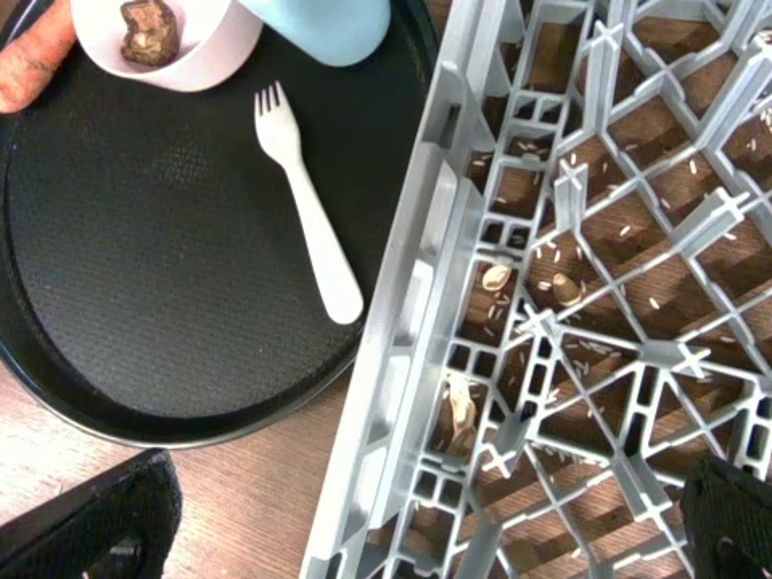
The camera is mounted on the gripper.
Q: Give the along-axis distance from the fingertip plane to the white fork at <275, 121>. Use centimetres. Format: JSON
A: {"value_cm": 25.5}
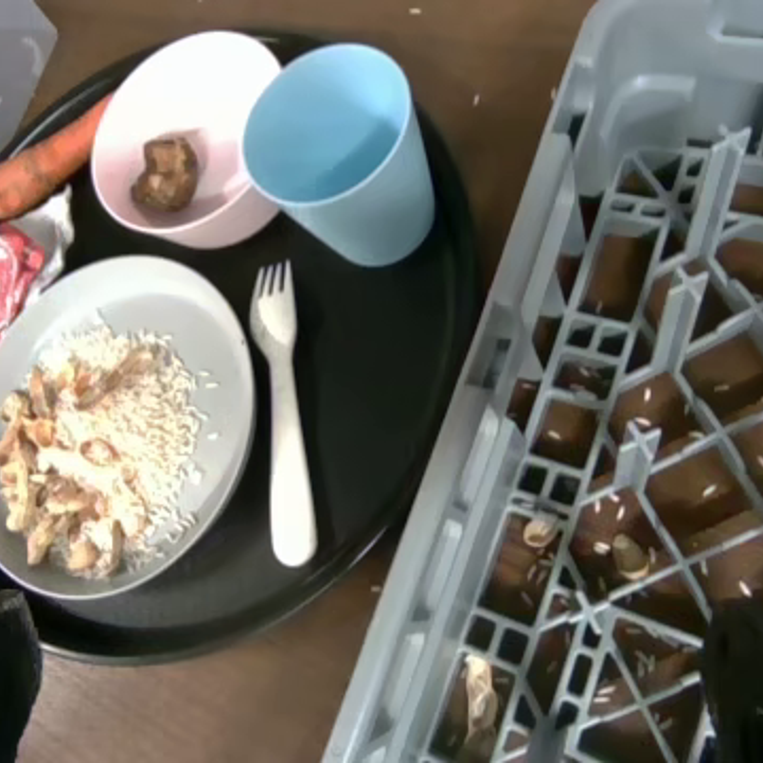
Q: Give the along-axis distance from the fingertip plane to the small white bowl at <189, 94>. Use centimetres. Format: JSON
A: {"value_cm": 36.2}
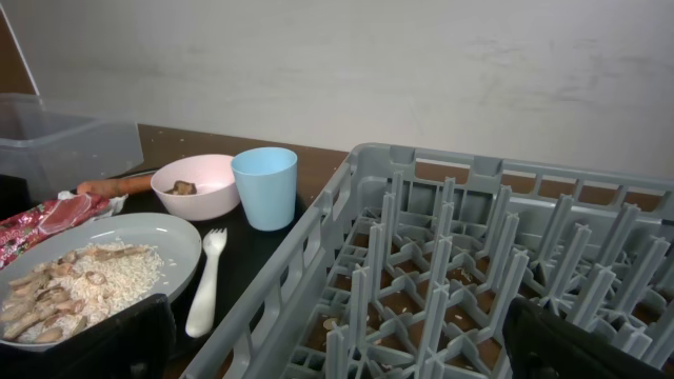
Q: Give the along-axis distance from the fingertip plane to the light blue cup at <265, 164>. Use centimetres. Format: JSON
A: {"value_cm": 33.7}
